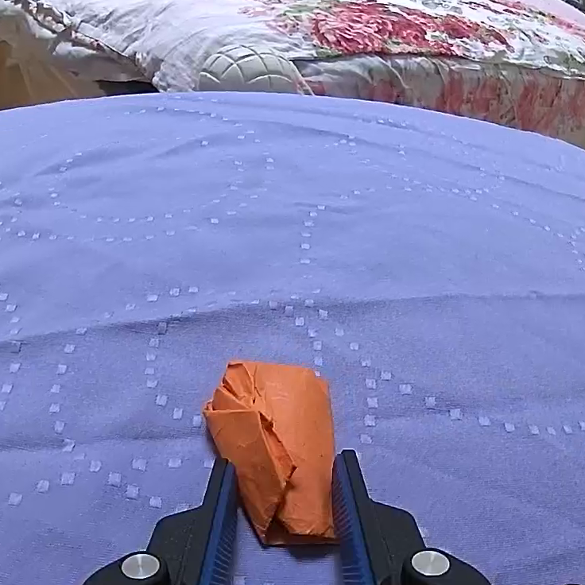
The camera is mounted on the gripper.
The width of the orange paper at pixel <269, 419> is 3.0 cm.
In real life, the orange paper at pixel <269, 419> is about 5.0 cm long.
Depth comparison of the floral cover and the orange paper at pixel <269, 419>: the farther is the floral cover.
